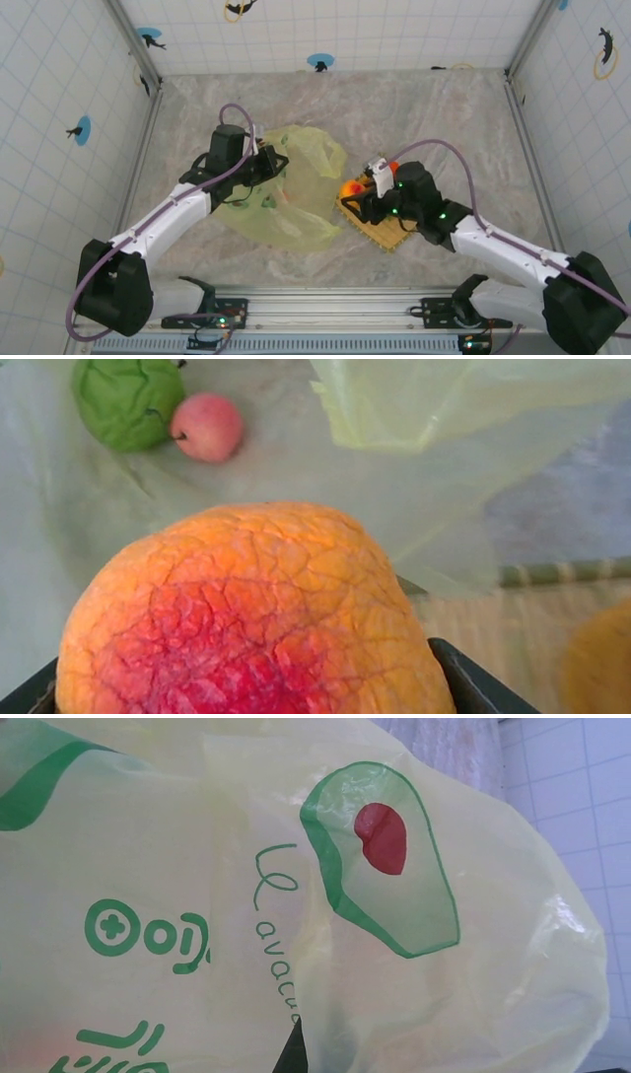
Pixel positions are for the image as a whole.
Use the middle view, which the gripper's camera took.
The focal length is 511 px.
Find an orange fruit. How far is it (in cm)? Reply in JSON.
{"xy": [253, 639], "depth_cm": 6.9}
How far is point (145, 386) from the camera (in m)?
0.29
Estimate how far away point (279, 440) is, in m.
0.30
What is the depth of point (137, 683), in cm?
6.7
